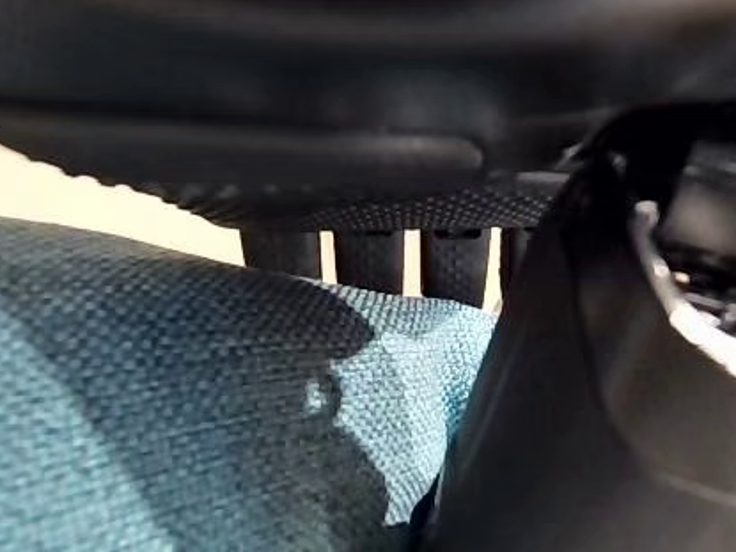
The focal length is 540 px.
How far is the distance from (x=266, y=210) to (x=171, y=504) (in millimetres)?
44

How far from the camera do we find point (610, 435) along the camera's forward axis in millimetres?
52

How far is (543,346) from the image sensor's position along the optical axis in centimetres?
5.9

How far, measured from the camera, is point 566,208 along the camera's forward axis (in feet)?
0.198

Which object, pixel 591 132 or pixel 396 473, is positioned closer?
pixel 591 132

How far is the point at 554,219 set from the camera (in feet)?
0.205

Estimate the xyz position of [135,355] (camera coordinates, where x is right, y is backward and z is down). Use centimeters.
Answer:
(-3.4, -8.3, 1.2)

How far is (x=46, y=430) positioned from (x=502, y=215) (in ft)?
0.229

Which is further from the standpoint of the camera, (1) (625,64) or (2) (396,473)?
(2) (396,473)

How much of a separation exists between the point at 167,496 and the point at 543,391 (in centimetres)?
5.5

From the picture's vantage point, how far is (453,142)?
62 mm

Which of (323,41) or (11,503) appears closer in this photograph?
(323,41)

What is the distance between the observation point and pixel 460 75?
5.3 centimetres

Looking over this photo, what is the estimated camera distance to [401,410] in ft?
0.271

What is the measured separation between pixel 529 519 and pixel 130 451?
2.17 inches

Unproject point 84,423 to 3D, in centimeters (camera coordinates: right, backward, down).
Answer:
(-3.9, -7.7, 2.0)

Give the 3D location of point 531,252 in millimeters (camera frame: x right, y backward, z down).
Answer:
(21, -67, -3)

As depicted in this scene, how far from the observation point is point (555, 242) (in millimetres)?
60

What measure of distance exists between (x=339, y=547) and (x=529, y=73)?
0.066 m

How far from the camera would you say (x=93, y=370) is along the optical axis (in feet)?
0.264

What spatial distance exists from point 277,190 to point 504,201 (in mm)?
32
